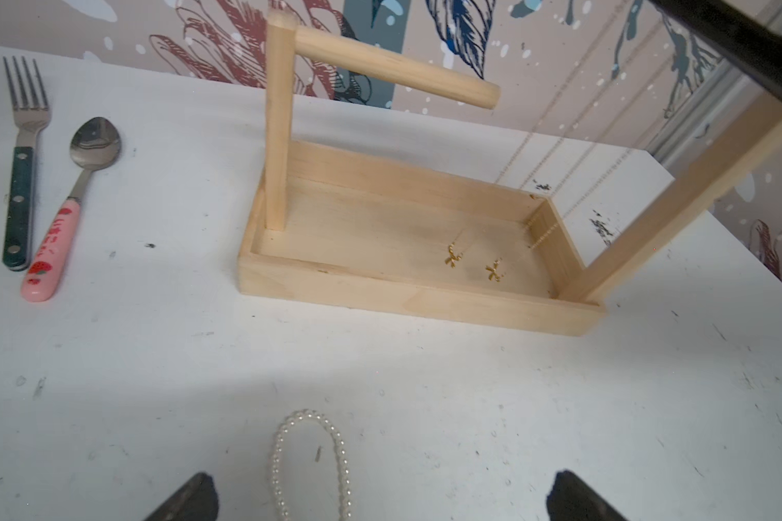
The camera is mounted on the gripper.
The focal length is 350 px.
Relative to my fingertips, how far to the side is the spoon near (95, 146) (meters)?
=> 0.24 meters left
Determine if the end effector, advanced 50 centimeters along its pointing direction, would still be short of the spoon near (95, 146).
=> no
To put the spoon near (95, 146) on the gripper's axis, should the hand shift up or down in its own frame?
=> up
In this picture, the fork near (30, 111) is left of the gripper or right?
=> left
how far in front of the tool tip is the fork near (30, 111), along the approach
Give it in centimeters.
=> 28 centimeters
